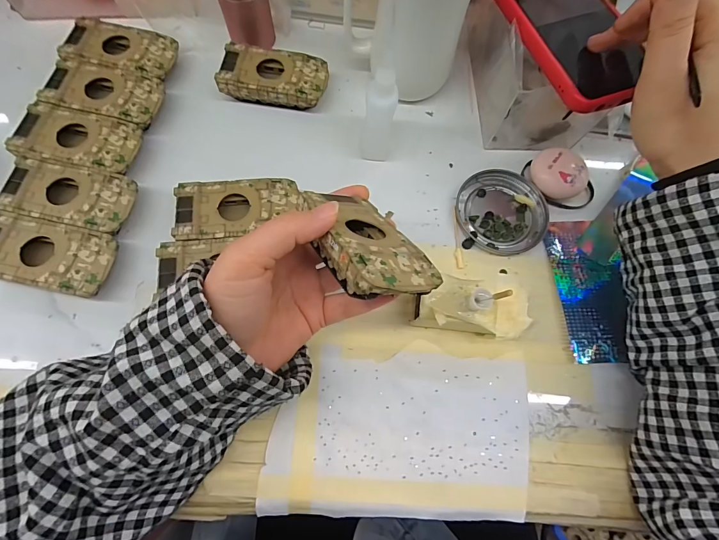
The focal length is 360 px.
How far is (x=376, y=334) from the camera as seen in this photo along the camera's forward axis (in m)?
0.282

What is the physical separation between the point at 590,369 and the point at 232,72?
1.282 feet

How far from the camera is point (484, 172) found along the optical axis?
329 mm

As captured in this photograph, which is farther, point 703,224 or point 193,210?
point 193,210

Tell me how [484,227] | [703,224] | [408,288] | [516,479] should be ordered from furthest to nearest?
[484,227] > [516,479] > [703,224] > [408,288]

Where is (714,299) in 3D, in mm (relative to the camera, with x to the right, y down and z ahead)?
(213, 17, 215)

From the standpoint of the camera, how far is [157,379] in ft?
0.529

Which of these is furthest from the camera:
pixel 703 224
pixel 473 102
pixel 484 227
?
pixel 473 102

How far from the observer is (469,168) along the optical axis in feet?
1.081

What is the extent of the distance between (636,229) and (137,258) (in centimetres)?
37.5

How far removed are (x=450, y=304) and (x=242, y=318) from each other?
0.479ft

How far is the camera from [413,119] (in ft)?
1.143

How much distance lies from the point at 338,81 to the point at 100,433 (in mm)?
342

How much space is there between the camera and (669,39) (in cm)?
20.5

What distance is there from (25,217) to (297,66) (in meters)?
0.253

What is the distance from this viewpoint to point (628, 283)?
0.260 meters

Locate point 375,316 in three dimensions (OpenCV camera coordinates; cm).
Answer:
(1.3, 3.7, 28.8)

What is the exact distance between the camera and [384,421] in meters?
0.262

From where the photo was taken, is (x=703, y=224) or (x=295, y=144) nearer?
(x=703, y=224)

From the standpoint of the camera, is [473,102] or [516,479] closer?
[516,479]

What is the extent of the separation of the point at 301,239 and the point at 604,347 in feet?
0.836

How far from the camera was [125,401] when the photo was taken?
161mm

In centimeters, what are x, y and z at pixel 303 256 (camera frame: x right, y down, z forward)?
(-3.6, -0.9, 23.3)
